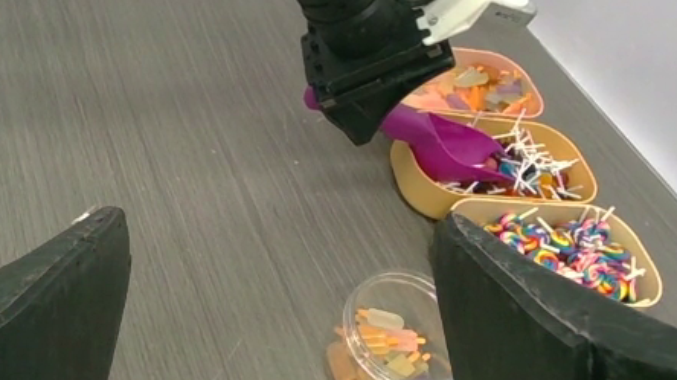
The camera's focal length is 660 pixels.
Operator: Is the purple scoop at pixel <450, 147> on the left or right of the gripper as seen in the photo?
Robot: To bring the tool in line with the purple scoop at pixel <450, 147>, nudge it right.
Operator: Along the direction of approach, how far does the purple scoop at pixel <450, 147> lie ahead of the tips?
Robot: Counting only the direction the gripper points, the purple scoop at pixel <450, 147> is ahead of the jaw tips by 27.6 cm.
